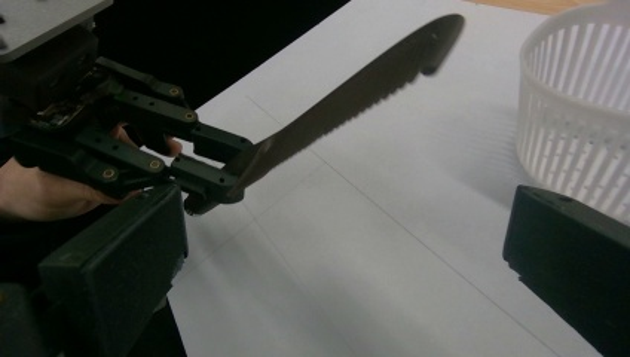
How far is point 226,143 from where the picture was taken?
7.39 inches

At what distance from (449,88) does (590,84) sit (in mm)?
121

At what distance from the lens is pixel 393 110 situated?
351 millimetres

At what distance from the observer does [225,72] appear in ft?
3.709

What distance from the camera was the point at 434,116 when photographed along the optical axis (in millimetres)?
327

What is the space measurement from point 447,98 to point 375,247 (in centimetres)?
18.0

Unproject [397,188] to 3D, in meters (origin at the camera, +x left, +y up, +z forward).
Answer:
(-0.075, -0.009, 0.291)

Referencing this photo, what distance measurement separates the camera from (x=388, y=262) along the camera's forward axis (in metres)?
0.252

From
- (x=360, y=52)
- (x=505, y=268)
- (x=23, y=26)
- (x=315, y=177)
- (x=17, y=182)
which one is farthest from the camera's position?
(x=360, y=52)

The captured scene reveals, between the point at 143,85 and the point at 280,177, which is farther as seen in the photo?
the point at 280,177

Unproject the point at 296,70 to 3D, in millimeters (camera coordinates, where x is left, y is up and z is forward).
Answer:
(26, 154, 465)

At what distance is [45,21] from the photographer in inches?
5.95

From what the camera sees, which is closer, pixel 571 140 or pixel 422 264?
pixel 571 140

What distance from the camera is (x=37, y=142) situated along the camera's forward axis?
0.161 meters

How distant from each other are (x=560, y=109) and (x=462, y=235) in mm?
107

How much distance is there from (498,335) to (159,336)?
26.3 cm

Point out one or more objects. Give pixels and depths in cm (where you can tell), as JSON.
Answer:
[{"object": "comb", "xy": [357, 95]}, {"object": "basket", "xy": [580, 112], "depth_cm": 17.3}]

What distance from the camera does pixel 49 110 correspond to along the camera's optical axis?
16.8 centimetres
